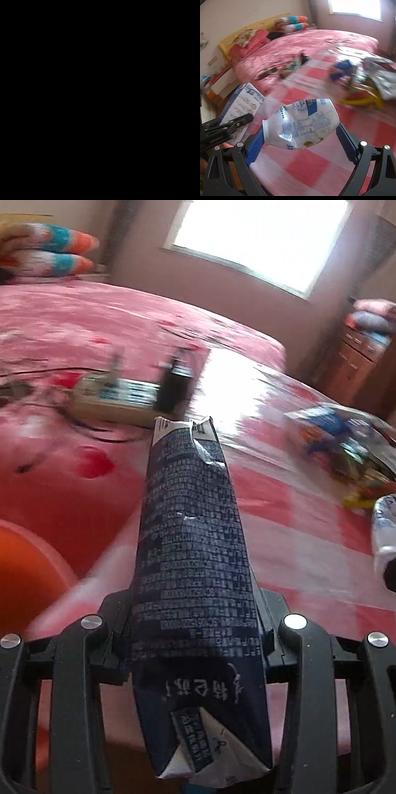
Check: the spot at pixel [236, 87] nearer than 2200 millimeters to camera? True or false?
True.

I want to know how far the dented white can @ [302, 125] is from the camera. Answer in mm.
100

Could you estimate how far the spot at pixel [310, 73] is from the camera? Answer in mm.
280

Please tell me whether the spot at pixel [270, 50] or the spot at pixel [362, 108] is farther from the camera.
spot at pixel [270, 50]

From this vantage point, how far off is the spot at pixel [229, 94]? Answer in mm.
1446

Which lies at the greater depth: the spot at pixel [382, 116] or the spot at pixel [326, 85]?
spot at pixel [326, 85]

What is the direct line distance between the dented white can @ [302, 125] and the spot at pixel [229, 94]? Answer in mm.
1895

